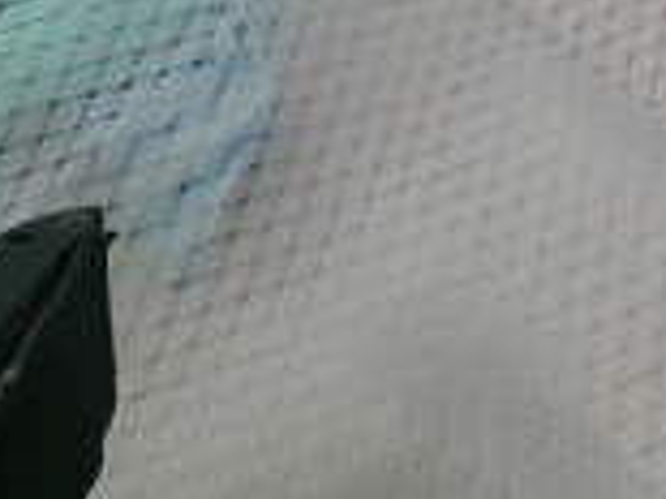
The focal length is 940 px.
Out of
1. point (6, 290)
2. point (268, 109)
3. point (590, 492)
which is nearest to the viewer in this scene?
point (6, 290)

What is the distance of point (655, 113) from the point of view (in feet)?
0.691

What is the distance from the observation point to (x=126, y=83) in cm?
19.8

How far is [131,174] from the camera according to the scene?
19.3 cm

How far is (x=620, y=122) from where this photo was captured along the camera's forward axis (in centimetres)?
20.9

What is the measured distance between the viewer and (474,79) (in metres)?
0.214

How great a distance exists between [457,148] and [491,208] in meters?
0.017

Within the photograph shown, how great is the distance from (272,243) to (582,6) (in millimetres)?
100

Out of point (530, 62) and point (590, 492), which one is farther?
point (530, 62)

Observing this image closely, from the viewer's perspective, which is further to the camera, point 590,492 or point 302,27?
point 302,27

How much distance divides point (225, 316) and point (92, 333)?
0.094 metres

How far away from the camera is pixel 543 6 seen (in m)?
0.226

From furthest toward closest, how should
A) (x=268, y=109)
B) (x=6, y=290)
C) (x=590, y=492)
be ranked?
(x=268, y=109), (x=590, y=492), (x=6, y=290)

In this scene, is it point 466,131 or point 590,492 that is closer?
point 590,492

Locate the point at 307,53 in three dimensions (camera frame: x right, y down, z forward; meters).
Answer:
(-0.006, -0.045, 0.213)

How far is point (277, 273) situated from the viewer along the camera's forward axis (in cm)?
18.8

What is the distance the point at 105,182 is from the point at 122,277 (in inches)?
0.82

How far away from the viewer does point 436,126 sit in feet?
0.679

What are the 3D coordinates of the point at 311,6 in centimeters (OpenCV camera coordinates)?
(-0.5, -5.8, 21.8)

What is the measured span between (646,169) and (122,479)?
126 millimetres

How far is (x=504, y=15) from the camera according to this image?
22.4 centimetres

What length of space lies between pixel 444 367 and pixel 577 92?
77mm

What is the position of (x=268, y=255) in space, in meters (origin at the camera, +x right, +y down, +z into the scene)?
(-0.013, 0.001, 0.190)
